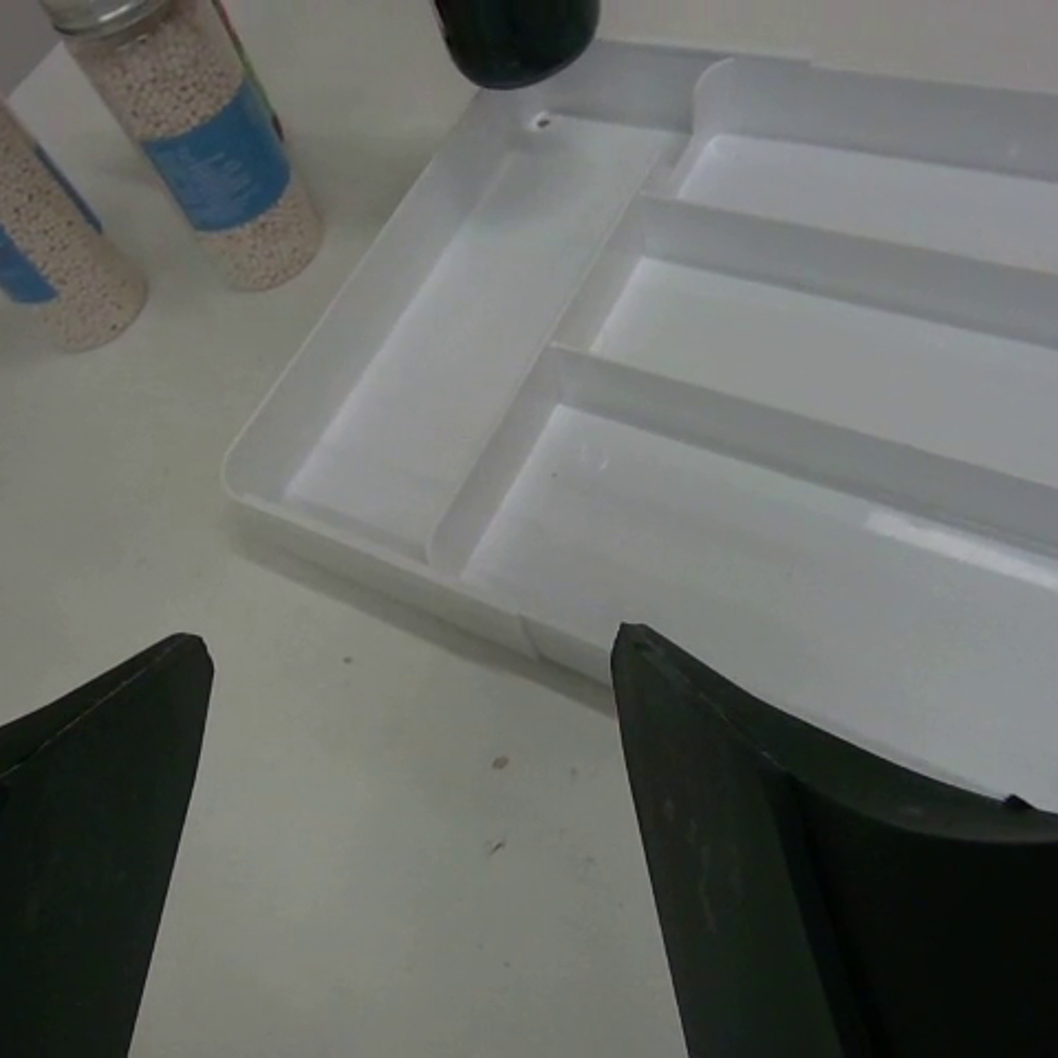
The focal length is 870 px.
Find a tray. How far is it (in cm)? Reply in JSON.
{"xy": [735, 353], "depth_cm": 33.7}
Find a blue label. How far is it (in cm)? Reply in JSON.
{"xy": [225, 175], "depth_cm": 37.4}
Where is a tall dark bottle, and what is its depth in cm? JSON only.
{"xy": [505, 42], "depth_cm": 32.0}
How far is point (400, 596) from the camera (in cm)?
32.2
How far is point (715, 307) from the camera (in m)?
0.35
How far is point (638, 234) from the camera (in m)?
0.35
